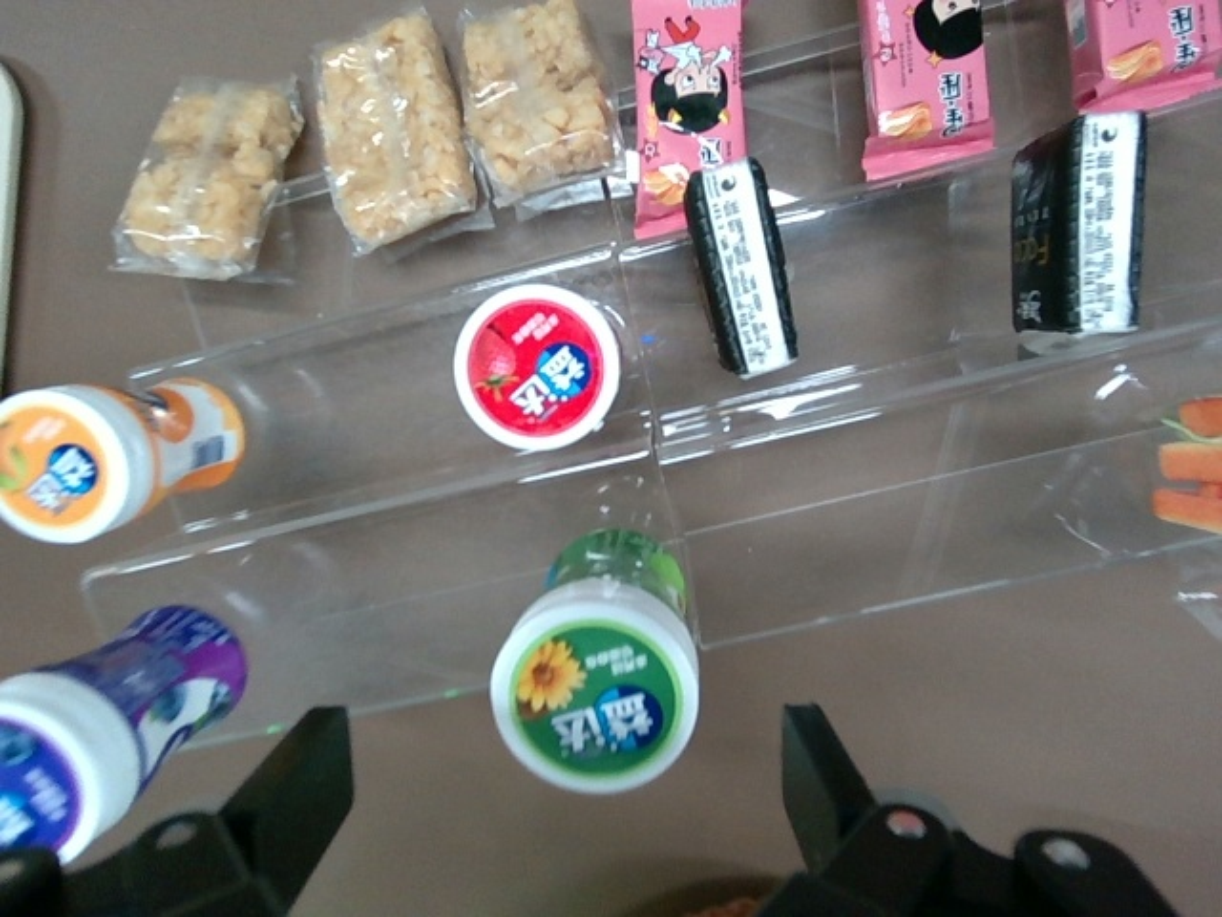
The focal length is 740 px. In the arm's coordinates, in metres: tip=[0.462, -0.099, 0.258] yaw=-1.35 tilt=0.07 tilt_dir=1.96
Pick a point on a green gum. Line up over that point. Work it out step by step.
Green gum: at (594, 684)
Where the gripper would land: (591, 649)
Offset right in the picture ≈ 0.001 m
Offset up in the picture ≈ -0.009 m
Picture right, in the arm's axes = (cos(yaw), sin(yaw)) = (cos(-1.35), sin(-1.35)) = (0.219, -0.976)
Picture up, in the arm's axes = (-sin(yaw), cos(yaw)) = (0.976, 0.219)
Move = offset right * picture right + offset up * picture up = 0.001 * (0.219, -0.976) + (-0.009) * (0.976, 0.219) = (-0.009, -0.003) m
Target = tip + move = (0.462, -0.099) + (-0.009, -0.003) = (0.453, -0.102) m
Distance to move = sqrt((-0.009)^2 + (-0.003)^2) = 0.009 m
Already lined up (within 0.02 m)? 0.009 < 0.02, so yes
